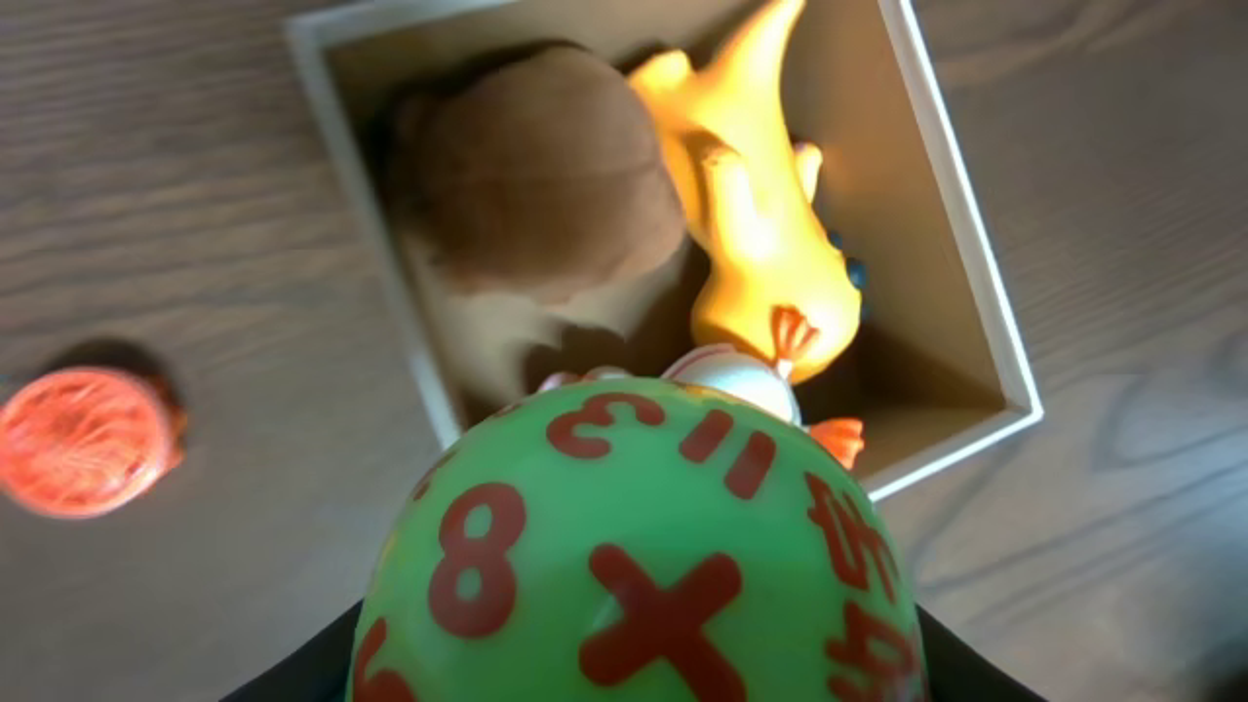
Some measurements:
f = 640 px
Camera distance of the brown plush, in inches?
7.9 inches

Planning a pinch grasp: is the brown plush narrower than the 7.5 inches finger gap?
yes

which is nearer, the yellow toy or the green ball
the green ball

